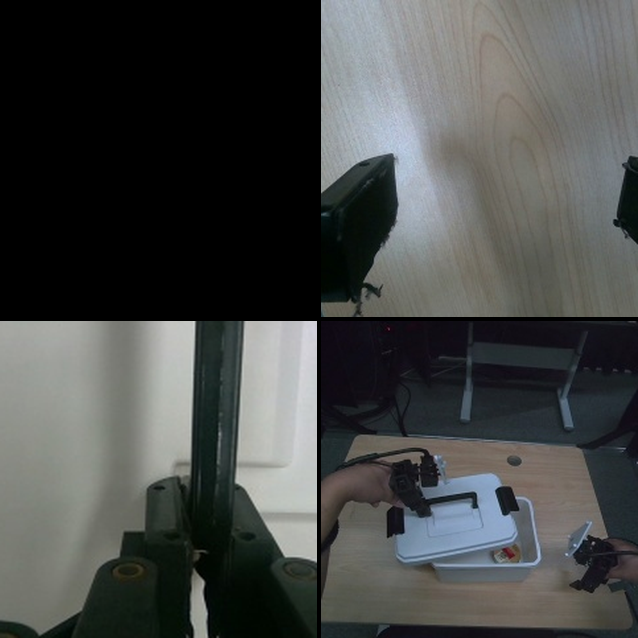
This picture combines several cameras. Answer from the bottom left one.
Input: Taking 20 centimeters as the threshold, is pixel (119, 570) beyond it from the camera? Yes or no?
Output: no
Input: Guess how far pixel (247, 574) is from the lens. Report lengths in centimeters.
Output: around 7.9 centimeters
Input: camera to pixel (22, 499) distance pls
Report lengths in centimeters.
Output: around 16.1 centimeters
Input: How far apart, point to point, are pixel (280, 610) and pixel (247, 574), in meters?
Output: around 0.012 meters
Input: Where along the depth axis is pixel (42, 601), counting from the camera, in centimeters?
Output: around 16.7 centimeters
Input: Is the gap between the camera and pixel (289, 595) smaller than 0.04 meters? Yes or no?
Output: no
